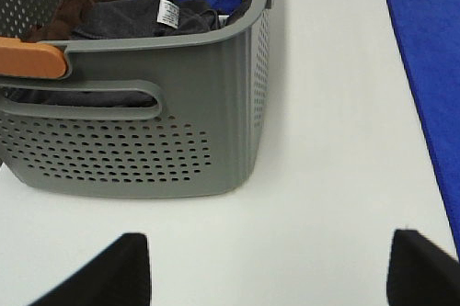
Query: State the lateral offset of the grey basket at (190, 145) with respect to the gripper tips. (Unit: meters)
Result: left: 0.058 meters
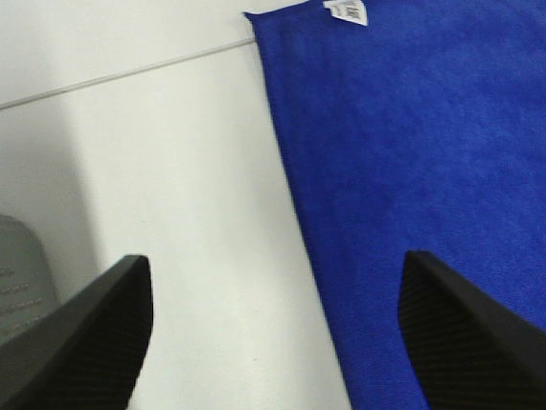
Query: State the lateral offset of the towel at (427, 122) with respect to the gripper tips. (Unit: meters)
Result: right: 0.112 meters
